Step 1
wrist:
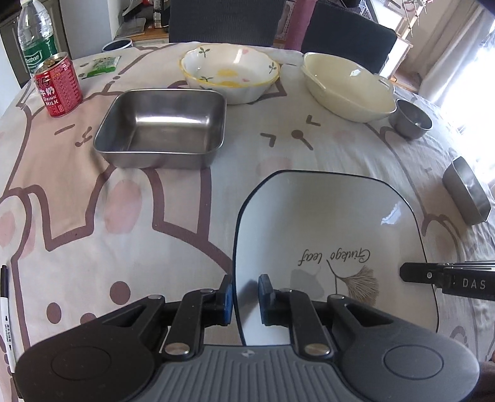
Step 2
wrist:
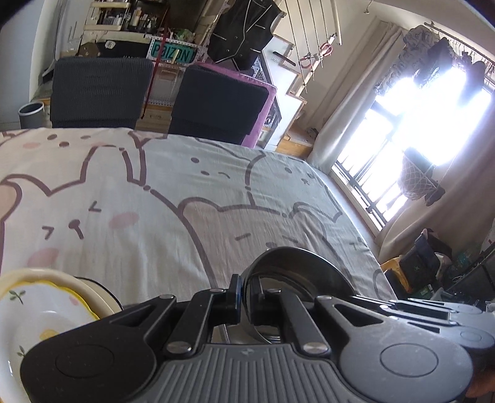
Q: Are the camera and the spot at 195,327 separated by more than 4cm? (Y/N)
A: Y
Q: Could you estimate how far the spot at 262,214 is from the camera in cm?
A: approx. 46.2cm
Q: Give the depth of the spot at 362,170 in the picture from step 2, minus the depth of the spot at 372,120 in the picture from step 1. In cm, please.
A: 219.2cm
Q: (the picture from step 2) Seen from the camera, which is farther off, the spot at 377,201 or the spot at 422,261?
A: the spot at 377,201
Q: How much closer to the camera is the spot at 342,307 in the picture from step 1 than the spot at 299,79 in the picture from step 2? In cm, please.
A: 182.6cm
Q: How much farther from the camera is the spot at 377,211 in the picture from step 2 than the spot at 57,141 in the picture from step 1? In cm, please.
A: 207.3cm
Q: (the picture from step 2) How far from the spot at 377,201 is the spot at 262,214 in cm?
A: approx. 239.0cm
